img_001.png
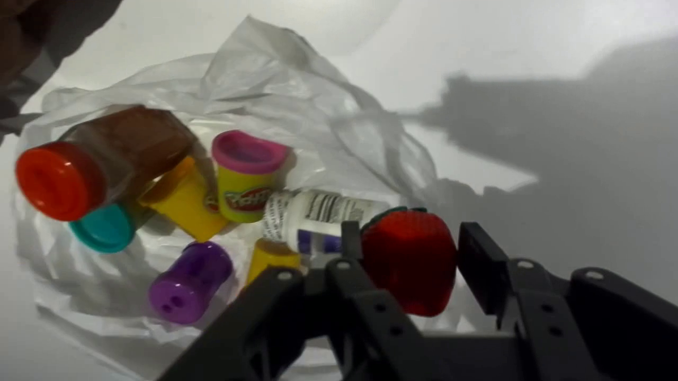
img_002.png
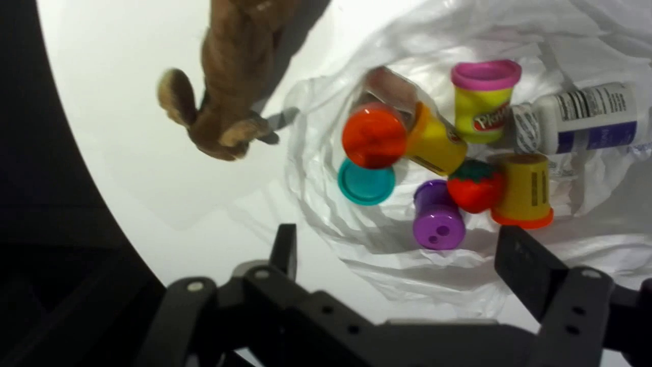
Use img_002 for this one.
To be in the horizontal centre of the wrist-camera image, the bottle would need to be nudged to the left.
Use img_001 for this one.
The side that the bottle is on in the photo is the left.
